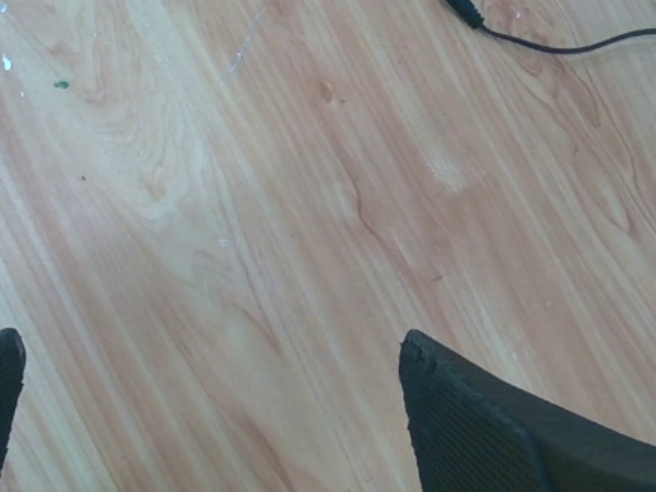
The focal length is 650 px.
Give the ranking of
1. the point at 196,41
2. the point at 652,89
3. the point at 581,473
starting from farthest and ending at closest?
the point at 652,89, the point at 196,41, the point at 581,473

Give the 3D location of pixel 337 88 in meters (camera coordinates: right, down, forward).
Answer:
(0.004, -0.072, 0.302)

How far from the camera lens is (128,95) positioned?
0.275 metres

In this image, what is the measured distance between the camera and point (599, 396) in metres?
0.302

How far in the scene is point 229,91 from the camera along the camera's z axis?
0.287m

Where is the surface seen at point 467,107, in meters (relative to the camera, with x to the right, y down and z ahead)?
(0.064, -0.065, 0.317)

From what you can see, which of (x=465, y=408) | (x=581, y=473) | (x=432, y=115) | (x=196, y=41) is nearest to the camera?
(x=581, y=473)

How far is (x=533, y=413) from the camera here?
0.100 m

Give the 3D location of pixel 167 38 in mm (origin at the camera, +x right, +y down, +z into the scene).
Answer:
(-72, -93, 285)

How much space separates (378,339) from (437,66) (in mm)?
133

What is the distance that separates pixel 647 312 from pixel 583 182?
0.216 ft

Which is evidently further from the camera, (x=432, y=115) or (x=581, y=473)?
(x=432, y=115)

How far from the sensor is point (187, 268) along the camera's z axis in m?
0.266

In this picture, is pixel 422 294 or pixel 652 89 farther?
pixel 652 89

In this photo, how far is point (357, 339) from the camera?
0.279 meters

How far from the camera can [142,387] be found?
0.251 metres

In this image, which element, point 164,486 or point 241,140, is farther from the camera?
point 241,140

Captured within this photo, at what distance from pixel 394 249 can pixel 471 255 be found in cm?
3.6

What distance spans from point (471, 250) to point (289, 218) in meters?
0.084

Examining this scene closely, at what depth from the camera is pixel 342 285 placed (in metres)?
0.282

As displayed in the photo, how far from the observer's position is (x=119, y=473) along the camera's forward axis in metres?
0.242

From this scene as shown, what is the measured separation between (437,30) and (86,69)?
0.165 metres

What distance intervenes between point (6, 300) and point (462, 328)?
7.58 inches
